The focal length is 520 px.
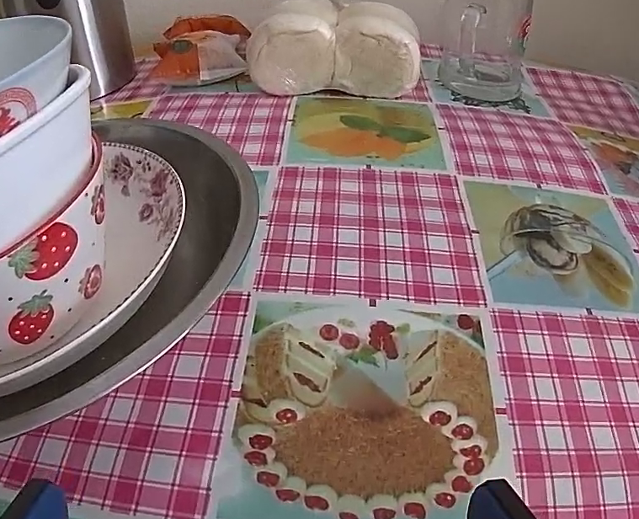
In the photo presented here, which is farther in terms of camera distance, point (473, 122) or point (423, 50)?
point (423, 50)

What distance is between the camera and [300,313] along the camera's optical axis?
10.02 inches

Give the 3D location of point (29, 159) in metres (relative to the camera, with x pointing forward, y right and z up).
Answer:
(0.139, -0.087, 0.034)

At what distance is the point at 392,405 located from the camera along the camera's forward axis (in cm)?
21.6

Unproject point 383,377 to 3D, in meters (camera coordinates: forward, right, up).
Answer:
(0.227, 0.029, -0.052)

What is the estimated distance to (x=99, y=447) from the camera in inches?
7.66

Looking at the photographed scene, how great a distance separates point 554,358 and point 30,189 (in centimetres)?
23.9

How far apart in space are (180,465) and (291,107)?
1.029 feet

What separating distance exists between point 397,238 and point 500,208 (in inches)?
3.26

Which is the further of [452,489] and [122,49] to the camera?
[122,49]

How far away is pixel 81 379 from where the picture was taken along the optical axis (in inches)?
5.89

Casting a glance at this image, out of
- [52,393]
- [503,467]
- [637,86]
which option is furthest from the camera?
[637,86]

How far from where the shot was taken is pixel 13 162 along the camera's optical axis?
132 mm

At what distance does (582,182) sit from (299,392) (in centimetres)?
27.9

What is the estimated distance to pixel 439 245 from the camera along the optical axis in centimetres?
29.7

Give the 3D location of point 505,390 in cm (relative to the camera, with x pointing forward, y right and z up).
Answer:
(22.3, 8.7, -5.8)

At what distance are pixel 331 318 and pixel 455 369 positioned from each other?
0.066 m

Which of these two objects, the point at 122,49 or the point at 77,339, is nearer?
the point at 77,339

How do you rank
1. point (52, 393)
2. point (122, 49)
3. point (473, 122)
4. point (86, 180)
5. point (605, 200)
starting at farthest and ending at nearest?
point (122, 49), point (473, 122), point (605, 200), point (86, 180), point (52, 393)

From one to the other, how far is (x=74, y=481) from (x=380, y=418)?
133 millimetres

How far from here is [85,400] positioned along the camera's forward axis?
140 millimetres

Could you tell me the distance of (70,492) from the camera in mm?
178

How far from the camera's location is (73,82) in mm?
164
